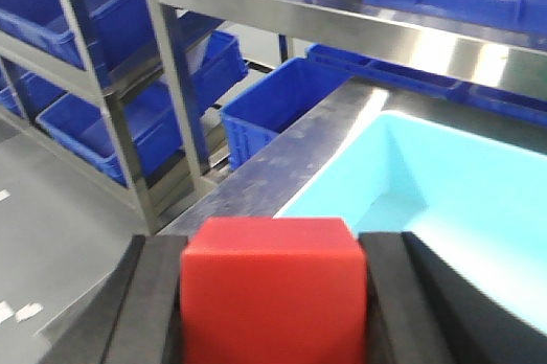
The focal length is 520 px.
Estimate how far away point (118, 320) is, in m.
0.08
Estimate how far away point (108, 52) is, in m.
1.26
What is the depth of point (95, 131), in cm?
168.9
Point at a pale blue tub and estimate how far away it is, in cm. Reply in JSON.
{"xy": [481, 208], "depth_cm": 47.7}
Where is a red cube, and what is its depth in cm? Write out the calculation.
Position in the image: (274, 298)
Edges: (181, 306), (366, 306)
Size in pixels = 366 - 181 = 185 px
Physical size ~ 3.3 cm
Distance = focal length * physical size / size in pixels = 520 * 3.3 / 185 = 9.3 cm
